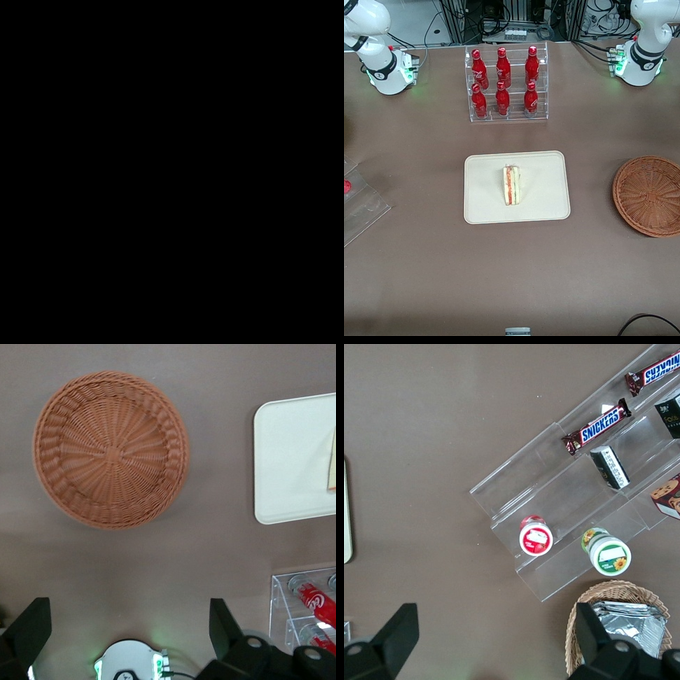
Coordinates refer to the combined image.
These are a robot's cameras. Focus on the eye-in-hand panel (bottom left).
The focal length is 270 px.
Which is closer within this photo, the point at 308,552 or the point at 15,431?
the point at 15,431

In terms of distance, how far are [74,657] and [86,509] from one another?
0.442m

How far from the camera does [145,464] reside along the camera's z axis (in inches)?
21.98

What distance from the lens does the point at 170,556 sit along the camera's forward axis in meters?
0.652

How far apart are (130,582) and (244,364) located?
53.3cm

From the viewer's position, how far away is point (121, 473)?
0.560m

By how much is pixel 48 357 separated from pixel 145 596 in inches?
22.08

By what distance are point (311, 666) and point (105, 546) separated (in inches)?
22.37

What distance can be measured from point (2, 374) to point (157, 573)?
527mm

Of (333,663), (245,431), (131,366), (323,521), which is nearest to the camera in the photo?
(333,663)

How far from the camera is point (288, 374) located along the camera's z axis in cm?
55.0

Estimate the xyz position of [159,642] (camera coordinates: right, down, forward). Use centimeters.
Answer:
(-2.2, 35.7, 73.4)

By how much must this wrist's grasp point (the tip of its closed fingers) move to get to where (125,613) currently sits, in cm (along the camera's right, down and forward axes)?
(-8.8, 20.7, 52.9)

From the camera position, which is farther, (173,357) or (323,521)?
(323,521)

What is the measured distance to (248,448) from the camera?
589 millimetres

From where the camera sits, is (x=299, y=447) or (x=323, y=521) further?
(x=323, y=521)

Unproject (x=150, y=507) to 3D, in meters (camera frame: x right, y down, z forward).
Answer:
(-0.038, -0.009, 0.563)

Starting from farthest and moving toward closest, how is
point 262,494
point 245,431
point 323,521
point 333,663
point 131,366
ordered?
point 323,521 → point 262,494 → point 245,431 → point 131,366 → point 333,663

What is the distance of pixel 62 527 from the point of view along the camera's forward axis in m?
0.598

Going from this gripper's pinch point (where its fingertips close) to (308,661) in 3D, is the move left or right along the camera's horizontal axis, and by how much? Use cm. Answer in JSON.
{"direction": "right", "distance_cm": 6.9}

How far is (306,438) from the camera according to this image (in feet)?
1.953

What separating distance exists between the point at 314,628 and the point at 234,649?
692 millimetres

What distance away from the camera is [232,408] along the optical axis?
1.829ft

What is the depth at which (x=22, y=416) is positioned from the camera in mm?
515

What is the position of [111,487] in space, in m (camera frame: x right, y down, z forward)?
(-0.121, -0.052, 0.568)

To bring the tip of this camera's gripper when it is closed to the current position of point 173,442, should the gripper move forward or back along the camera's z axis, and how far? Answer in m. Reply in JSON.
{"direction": "forward", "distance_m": 0.367}

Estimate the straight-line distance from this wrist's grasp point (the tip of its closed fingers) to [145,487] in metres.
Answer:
0.425
